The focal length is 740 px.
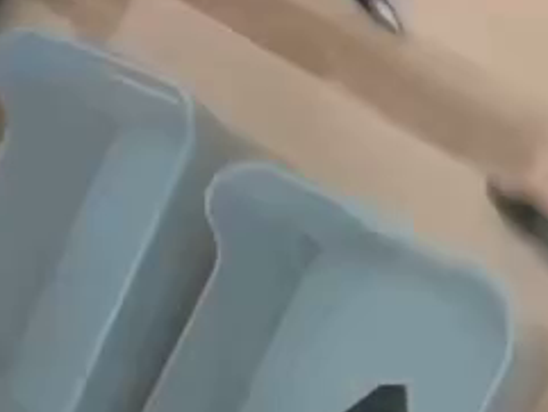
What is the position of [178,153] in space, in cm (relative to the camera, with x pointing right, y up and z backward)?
(-4.8, 2.7, -42.5)

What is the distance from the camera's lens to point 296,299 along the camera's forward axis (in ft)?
1.161

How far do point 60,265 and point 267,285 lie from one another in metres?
0.151

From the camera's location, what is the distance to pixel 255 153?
39.7cm

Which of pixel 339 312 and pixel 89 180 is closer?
pixel 339 312

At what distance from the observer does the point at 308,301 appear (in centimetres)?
35.2

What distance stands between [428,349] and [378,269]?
0.045m

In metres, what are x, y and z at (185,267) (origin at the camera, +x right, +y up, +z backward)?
(-0.037, -0.027, -0.340)

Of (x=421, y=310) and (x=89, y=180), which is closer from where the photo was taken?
(x=421, y=310)

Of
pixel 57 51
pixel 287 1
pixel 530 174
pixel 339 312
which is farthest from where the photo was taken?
pixel 287 1

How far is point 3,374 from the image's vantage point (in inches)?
17.29

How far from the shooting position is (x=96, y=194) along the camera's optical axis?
17.18 inches

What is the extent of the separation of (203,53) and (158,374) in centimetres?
18.4

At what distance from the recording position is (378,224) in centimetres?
26.6

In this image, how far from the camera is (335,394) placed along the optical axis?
0.333 metres

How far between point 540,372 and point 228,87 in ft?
0.757

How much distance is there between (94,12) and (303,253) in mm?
237

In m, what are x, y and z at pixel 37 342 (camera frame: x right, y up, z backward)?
(-0.127, -0.077, -0.443)

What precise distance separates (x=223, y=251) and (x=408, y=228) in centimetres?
8.7

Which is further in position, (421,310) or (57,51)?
(57,51)

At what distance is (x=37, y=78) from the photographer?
39.8 cm

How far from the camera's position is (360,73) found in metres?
0.379

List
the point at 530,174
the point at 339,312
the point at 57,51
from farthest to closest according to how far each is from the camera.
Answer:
the point at 57,51
the point at 339,312
the point at 530,174
